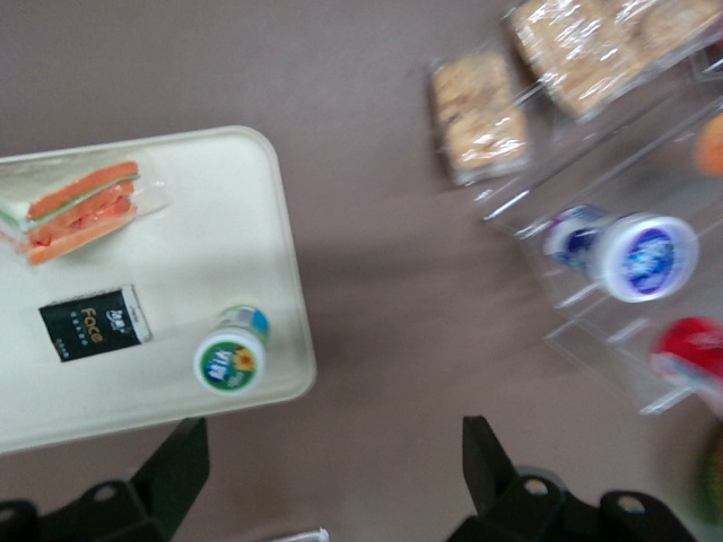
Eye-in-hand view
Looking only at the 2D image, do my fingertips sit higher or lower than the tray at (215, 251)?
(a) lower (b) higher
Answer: (a)
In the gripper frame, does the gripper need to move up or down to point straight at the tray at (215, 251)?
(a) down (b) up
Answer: (b)
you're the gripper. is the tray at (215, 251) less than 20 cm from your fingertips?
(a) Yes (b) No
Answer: (b)
